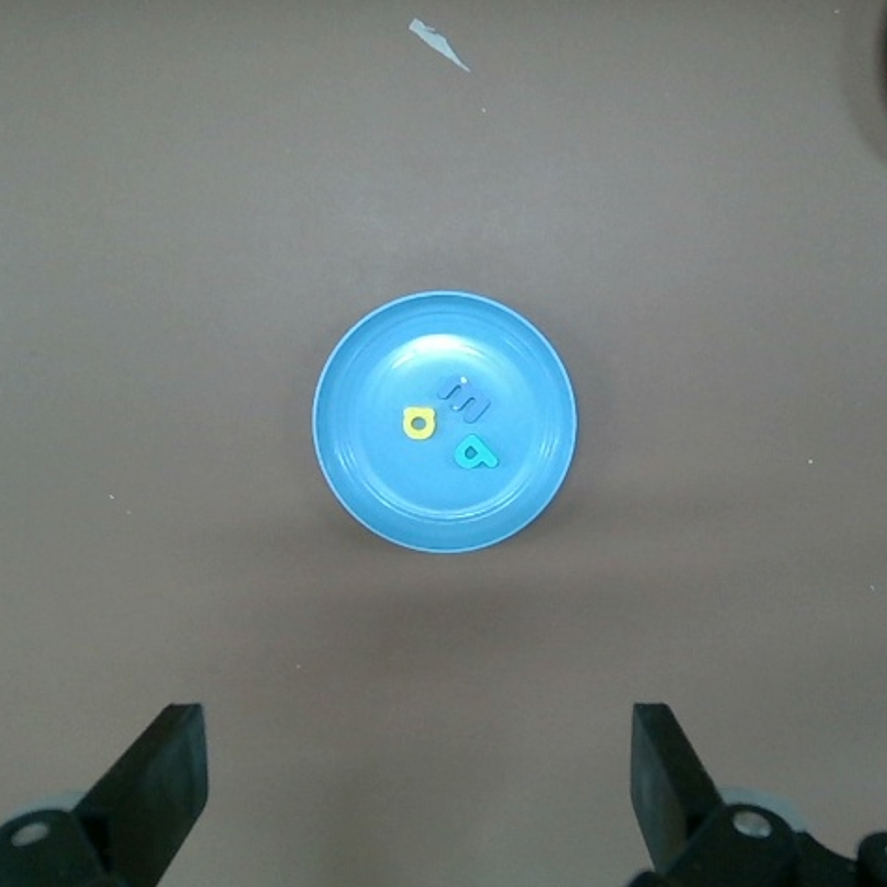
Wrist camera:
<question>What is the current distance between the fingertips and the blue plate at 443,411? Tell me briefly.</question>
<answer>40.1 cm in a straight line.</answer>
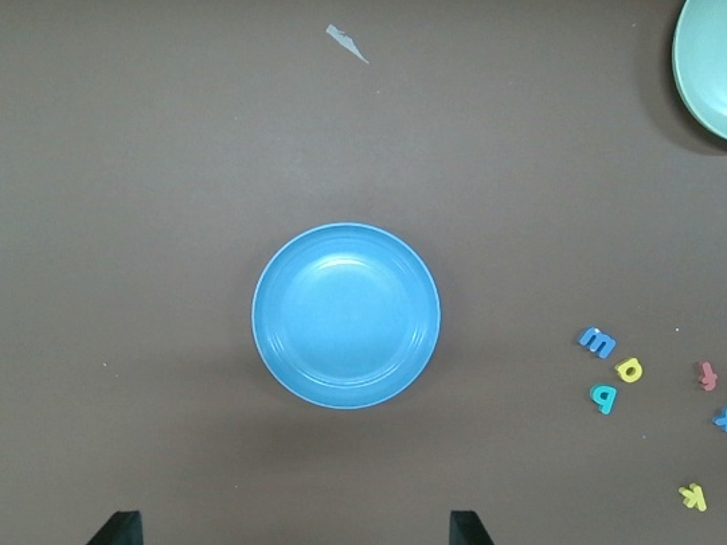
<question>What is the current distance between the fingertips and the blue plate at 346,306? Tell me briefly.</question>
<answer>40.5 cm in a straight line.</answer>
